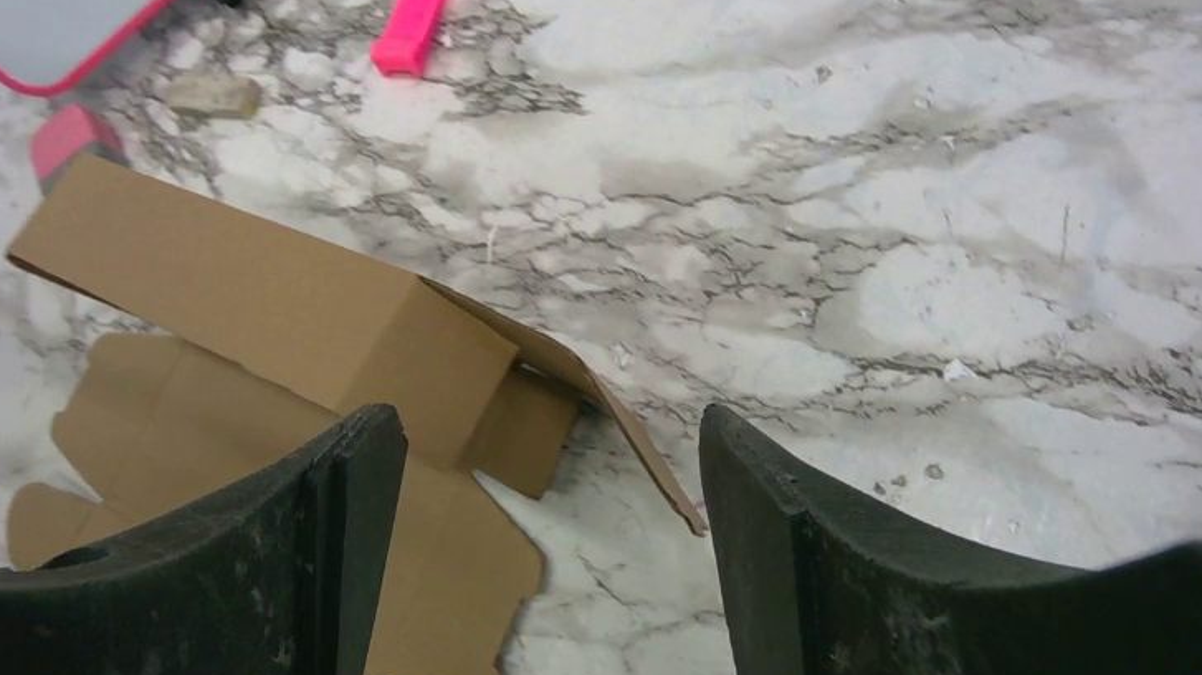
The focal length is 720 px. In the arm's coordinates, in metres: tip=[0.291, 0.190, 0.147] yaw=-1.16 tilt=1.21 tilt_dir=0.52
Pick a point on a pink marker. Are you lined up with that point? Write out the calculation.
Pink marker: pixel (425, 10)
Spot straight below the gripper: (660, 489)
Gap right in the image: about -0.106 m
Gap up in the image: about 0.238 m
Image right, in the arm's axes = (cos(yaw), sin(yaw)) = (cos(-1.16), sin(-1.16)) = (0.399, -0.917)
Image up, in the arm's axes = (-sin(yaw), cos(yaw)) = (0.917, 0.399)
Move = gap right * image right + gap up * image up = -0.106 * (0.399, -0.917) + 0.238 * (0.917, 0.399) = (0.176, 0.192) m
Target = tip + move = (0.291, 0.190) + (0.176, 0.192) = (0.467, 0.382) m
Distance to move = sqrt(0.176^2 + 0.192^2) = 0.260 m
Lined up (within 0.02 m)? 0.260 >= 0.02, so no
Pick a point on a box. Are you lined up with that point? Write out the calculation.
Box: pixel (318, 333)
Spot straight below the gripper: (660, 489)
Gap right in the image: about -0.085 m
Gap up in the image: about 0.039 m
Image right, in the arm's axes = (cos(yaw), sin(yaw)) = (cos(-1.16), sin(-1.16)) = (0.399, -0.917)
Image up, in the arm's axes = (-sin(yaw), cos(yaw)) = (0.917, 0.399)
Move = gap right * image right + gap up * image up = -0.085 * (0.399, -0.917) + 0.039 * (0.917, 0.399) = (0.002, 0.094) m
Target = tip + move = (0.291, 0.190) + (0.002, 0.094) = (0.293, 0.284) m
Distance to move = sqrt(0.002^2 + 0.094^2) = 0.094 m
Lined up (within 0.02 m)? 0.094 >= 0.02, so no
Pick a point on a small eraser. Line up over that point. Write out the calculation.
Small eraser: pixel (200, 95)
Spot straight below the gripper: (660, 489)
Gap right in the image: about -0.239 m
Gap up in the image: about 0.217 m
Image right, in the arm's axes = (cos(yaw), sin(yaw)) = (cos(-1.16), sin(-1.16)) = (0.399, -0.917)
Image up, in the arm's axes = (-sin(yaw), cos(yaw)) = (0.917, 0.399)
Move = gap right * image right + gap up * image up = -0.239 * (0.399, -0.917) + 0.217 * (0.917, 0.399) = (0.104, 0.306) m
Target = tip + move = (0.291, 0.190) + (0.104, 0.306) = (0.395, 0.496) m
Distance to move = sqrt(0.104^2 + 0.306^2) = 0.323 m
Already lined up (within 0.02 m)? 0.323 >= 0.02, so no
